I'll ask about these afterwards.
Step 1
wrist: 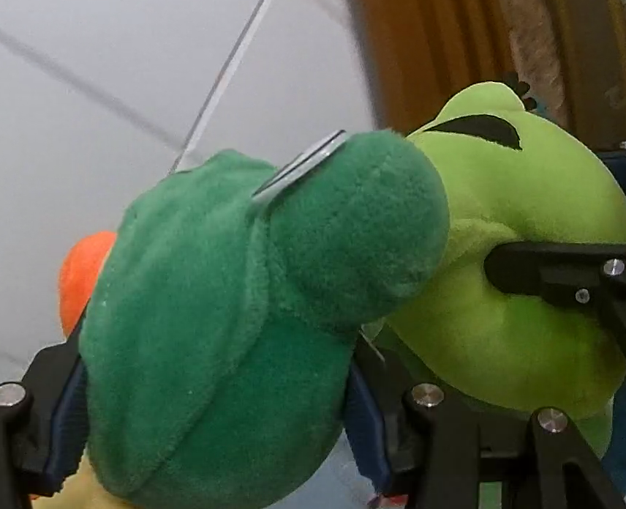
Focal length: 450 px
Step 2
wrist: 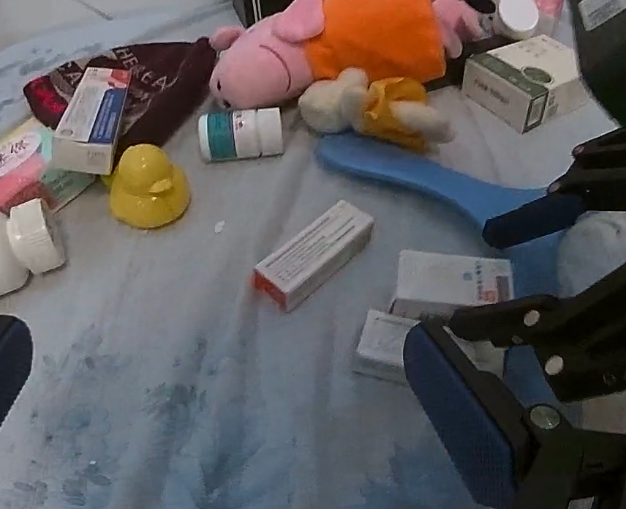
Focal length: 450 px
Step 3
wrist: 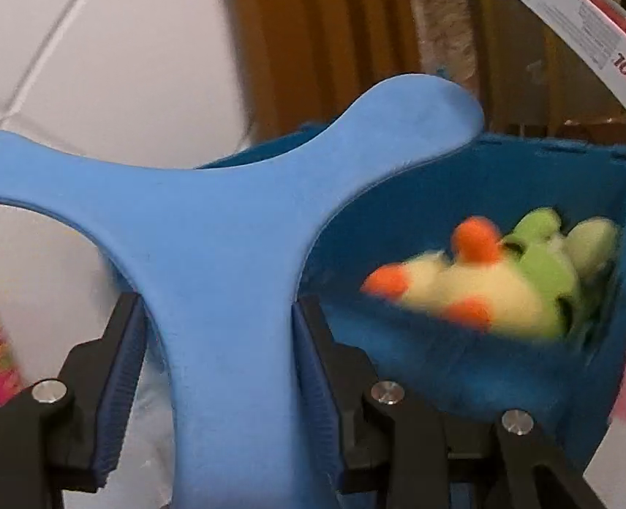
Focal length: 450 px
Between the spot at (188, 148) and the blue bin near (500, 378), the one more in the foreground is the blue bin near (500, 378).
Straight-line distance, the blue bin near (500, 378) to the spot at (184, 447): 173 mm.
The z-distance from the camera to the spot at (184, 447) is 93 mm.
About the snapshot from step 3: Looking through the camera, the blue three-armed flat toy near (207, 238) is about 126 mm away.
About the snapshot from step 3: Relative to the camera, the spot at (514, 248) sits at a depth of 405 mm.
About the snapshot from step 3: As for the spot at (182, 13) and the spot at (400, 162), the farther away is the spot at (182, 13).
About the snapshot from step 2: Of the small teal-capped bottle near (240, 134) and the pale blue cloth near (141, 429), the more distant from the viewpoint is the small teal-capped bottle.
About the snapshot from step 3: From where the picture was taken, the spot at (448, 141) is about 174 mm away.
